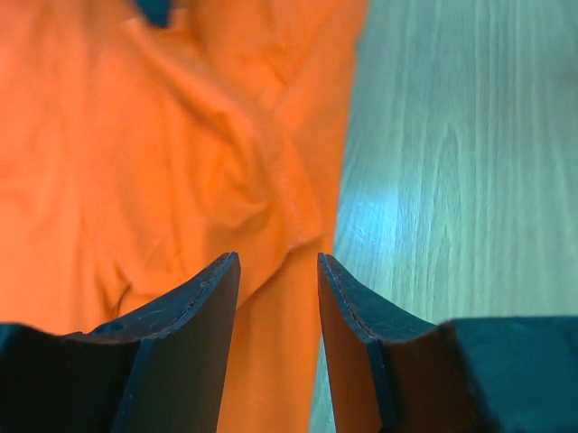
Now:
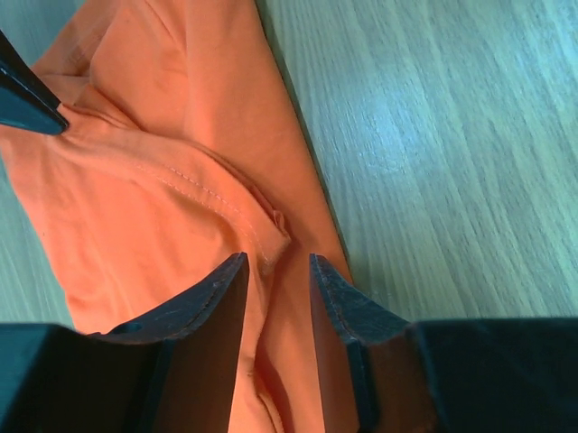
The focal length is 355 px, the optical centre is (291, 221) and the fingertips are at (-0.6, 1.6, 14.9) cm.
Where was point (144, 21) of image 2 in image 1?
[269, 12]
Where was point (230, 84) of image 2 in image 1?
[322, 106]
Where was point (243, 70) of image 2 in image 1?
[333, 104]
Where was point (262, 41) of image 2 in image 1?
[348, 95]
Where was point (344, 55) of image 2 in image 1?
[387, 140]
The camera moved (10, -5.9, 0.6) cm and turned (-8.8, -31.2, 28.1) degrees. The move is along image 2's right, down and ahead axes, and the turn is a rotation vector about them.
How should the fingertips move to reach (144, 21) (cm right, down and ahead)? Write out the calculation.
In image 1: (269, 12)
Lens distortion: small
With the camera's turn undone = (269, 12) rotated by (8.8, 31.2, -28.1) degrees = (343, -87)
Shift in x = 343 - 144 = 199 px
Pixels from centre = 343 - 291 = 52 px
Depth = (focal length * move right - pixels from centre * move ahead) / shift = (355 * 10 - 52 * 0.6) / 199 = (3550 - 31.2) / 199 = 3518.8 / 199 = 17.7 cm
Right of the camera: about -7.5 cm
Down from the camera: about -10.2 cm
Offset = (right, down, depth) - fingertips = (-7.5, -10.2, 17.7) - (-0.6, 1.6, 14.9) = (-6.9, -11.8, 2.8) cm
Is that point where the fingertips would close? no
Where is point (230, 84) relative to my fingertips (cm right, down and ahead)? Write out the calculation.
In image 1: (322, 106)
Lens distortion: small
With the camera's turn undone = (322, 106) rotated by (8.8, 31.2, -28.1) degrees = (454, -40)
Shift in x = 454 - 230 = 224 px
Pixels from centre = 454 - 291 = 163 px
Depth = (focal length * move right - pixels from centre * move ahead) / shift = (355 * 10 - 163 * 0.6) / 224 = (3550 - 97.8) / 224 = 3452.2 / 224 = 15.4 cm
Right of the camera = (x - centre x) * depth / focal length = (230 - 291) * 15.4 / 355 = -2.6 cm
Down from the camera = (y - centre y) * depth / focal length = (84 - 221) * 15.4 / 355 = -5.9 cm
Offset = (right, down, depth) - fingertips = (-2.6, -5.9, 15.4) - (-0.6, 1.6, 14.9) = (-2.0, -7.5, 0.5) cm
Is that point where the fingertips would close? no
